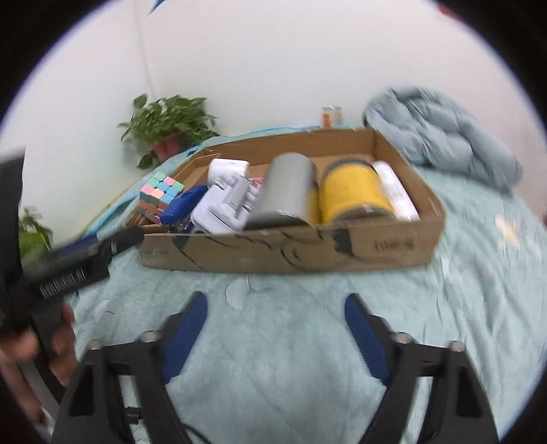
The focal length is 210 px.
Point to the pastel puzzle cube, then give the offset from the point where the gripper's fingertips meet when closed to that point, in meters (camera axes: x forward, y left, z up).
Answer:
[158,196], offset (0.155, 0.181, 0.093)

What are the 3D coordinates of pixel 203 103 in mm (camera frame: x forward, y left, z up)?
(838, 348, 633)

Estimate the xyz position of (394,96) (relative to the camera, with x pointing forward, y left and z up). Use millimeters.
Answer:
(374, -299, 342)

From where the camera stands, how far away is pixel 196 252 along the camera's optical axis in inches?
9.30

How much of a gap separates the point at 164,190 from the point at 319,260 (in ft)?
0.840

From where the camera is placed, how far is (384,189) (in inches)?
8.33

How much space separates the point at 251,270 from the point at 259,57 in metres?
0.925

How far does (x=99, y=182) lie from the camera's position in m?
0.623

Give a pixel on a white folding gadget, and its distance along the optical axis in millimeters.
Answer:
[225,204], 249 millimeters

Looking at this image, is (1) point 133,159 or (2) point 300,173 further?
(1) point 133,159

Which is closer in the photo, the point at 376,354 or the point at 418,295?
the point at 376,354

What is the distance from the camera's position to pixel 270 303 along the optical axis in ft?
0.718

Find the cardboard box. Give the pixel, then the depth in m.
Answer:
(291, 249), 0.205 m

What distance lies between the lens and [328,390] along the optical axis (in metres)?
0.134

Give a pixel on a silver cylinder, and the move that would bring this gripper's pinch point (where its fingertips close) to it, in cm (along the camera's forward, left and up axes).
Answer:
[285,191], offset (9.9, -1.1, 8.3)

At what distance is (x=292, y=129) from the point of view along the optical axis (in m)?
0.797

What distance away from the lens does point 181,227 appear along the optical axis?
249mm

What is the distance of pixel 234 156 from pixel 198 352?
0.468 m

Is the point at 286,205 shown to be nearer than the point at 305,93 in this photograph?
Yes

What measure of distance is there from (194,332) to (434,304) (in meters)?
0.223

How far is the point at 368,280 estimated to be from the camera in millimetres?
211

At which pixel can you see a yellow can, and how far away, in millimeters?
[352,191], 194 millimeters

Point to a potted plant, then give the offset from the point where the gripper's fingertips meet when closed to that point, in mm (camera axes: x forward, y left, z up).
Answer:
(170, 119), offset (561, 430, 504)
